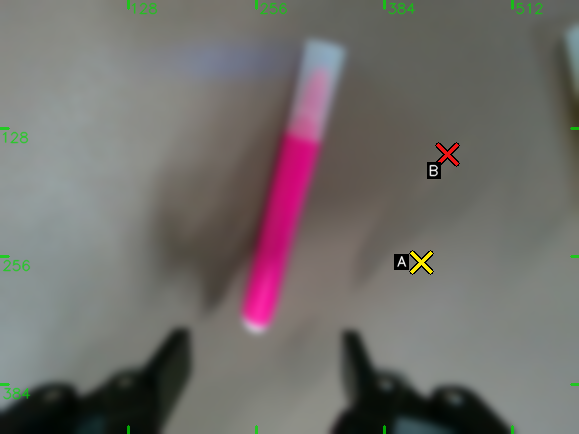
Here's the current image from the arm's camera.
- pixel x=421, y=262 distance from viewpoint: 19 centimeters.
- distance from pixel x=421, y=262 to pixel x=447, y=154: 6 centimeters.
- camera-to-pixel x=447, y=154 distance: 17 centimeters.
